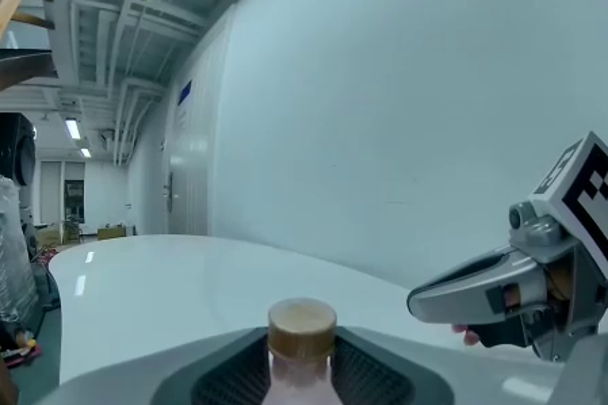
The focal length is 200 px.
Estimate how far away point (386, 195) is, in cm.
42.0
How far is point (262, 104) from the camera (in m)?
0.686
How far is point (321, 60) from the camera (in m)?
0.504
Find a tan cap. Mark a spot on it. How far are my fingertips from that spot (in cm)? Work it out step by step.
Where the fingertips would meet: at (310, 321), depth ~ 11.0 cm
Tan cap: at (301, 332), depth ~ 8.2 cm
Forward = object depth - fingertip depth = 8.2 - 11.0 = -2.8 cm
Right of the fingertips ~ -0.6 cm
Down from the fingertips ~ -0.8 cm
Total distance = sqrt(forward**2 + right**2 + down**2) = sqrt((-2.8)**2 + (-0.6)**2 + (-0.8)**2) = 3.0 cm
